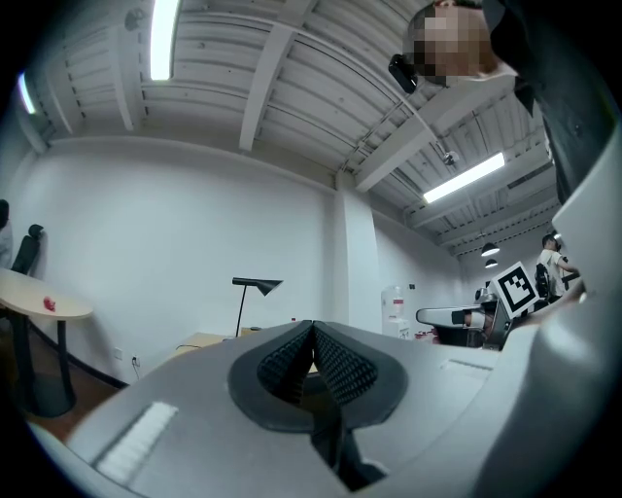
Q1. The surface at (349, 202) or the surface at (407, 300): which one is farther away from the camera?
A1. The surface at (407, 300)

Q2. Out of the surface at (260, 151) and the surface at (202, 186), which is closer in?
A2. The surface at (202, 186)

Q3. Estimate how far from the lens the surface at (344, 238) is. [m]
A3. 1.75m

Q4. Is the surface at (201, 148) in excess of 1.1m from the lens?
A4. Yes

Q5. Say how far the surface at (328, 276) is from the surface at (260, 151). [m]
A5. 1.88m

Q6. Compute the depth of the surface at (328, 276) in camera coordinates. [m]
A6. 1.74m

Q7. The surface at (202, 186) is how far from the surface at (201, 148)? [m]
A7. 0.59m

